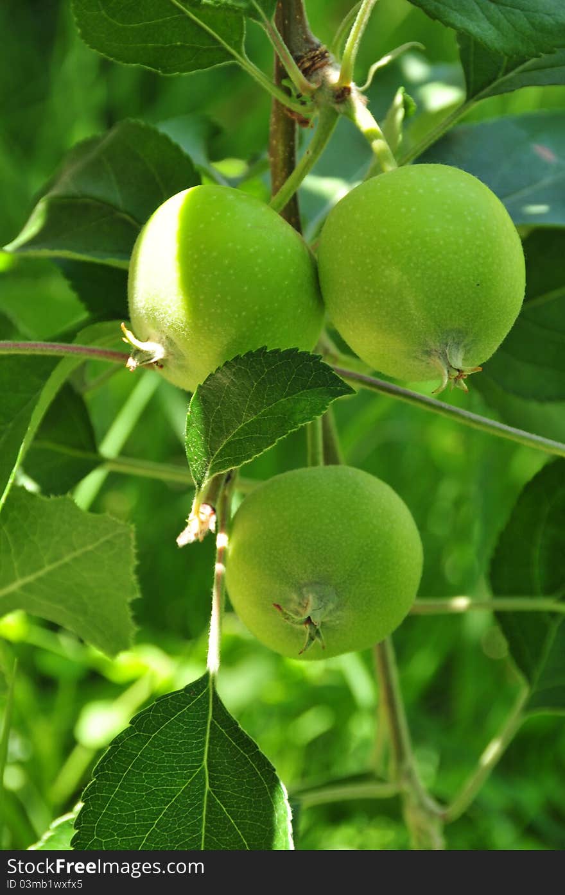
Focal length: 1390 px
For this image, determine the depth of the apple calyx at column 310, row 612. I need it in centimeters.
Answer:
I'd say 25.8 centimeters.
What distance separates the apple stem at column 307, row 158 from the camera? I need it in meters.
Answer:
It's about 0.268 meters away.
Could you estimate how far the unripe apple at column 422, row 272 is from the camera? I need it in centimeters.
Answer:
I'd say 24.2 centimeters.
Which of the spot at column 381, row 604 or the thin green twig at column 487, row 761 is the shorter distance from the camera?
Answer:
Going with the spot at column 381, row 604.
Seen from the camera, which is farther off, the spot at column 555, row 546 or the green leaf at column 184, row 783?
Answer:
The more distant is the spot at column 555, row 546.
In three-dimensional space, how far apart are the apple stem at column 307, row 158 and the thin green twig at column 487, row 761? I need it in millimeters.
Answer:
Around 167 millimeters, point to point.
